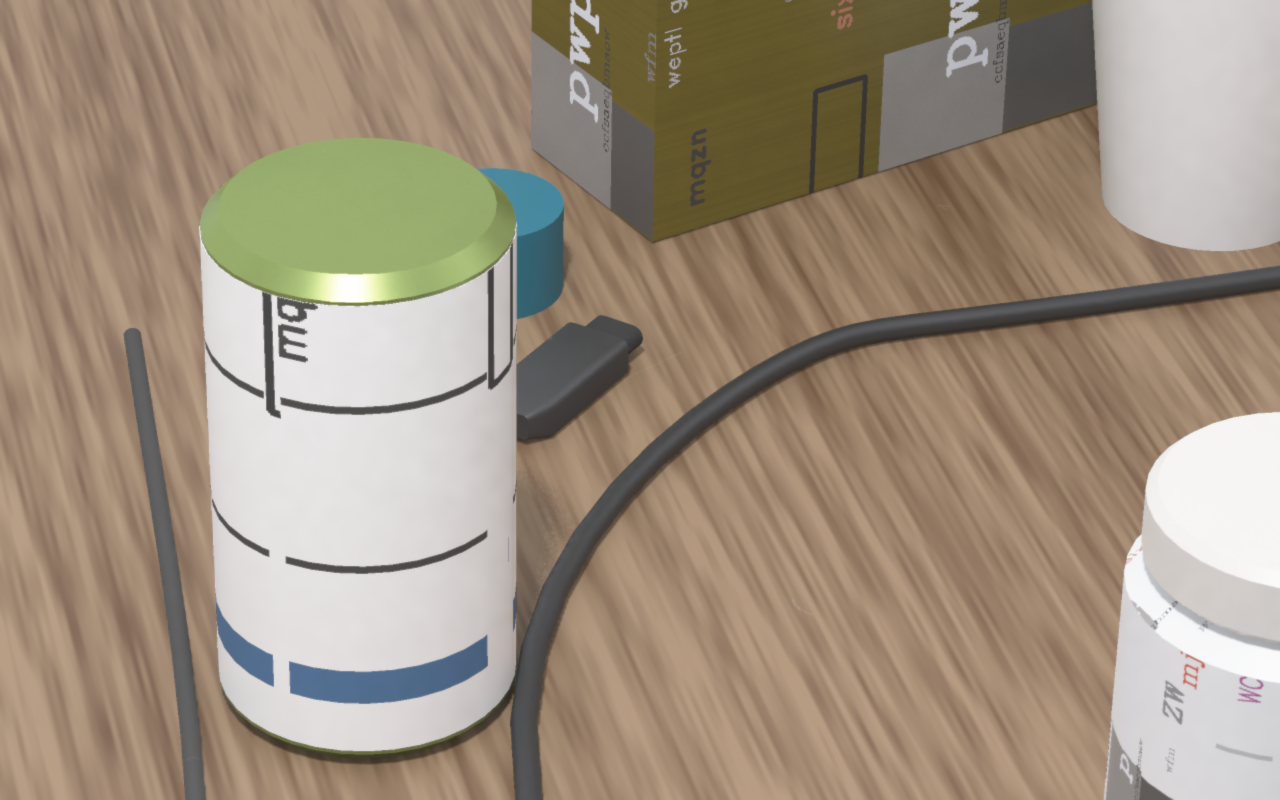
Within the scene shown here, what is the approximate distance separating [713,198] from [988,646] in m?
0.199

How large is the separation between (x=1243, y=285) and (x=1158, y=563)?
1.195 ft

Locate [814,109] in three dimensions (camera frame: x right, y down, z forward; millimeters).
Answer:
(46, -77, 1153)

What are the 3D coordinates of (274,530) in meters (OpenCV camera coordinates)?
(-0.077, 0.027, 0.921)

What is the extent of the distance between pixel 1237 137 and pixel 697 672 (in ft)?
0.778

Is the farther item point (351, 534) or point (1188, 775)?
point (351, 534)

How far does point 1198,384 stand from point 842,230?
11.4cm

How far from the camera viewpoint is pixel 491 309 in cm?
90.5

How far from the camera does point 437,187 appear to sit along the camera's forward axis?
3.013ft

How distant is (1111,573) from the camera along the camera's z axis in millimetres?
1017

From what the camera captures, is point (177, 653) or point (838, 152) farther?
point (838, 152)

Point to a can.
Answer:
[362,443]

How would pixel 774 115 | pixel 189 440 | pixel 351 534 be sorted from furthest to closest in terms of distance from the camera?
pixel 774 115 > pixel 189 440 > pixel 351 534

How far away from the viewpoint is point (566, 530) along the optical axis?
3.375 ft

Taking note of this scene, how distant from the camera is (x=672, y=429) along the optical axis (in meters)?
1.056

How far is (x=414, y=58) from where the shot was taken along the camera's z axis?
123.0 cm

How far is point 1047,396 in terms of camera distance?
3.552 ft

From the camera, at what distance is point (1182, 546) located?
76.0 cm
